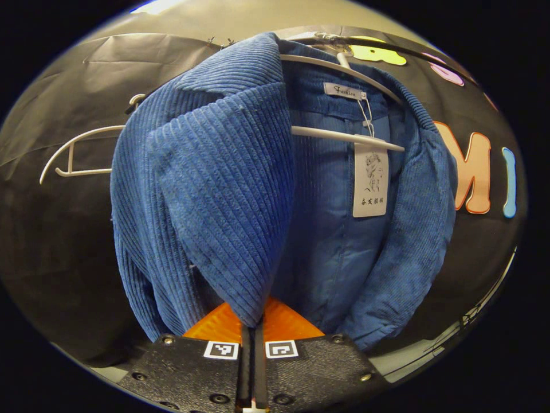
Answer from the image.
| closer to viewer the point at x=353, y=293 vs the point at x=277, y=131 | The point at x=277, y=131 |
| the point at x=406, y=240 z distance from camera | 14.4 centimetres |
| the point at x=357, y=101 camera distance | 13.5 centimetres |
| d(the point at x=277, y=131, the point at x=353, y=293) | 20.6 centimetres |
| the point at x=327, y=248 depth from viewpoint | 16.0 centimetres |
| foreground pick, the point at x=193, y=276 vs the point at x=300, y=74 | The point at x=193, y=276 |
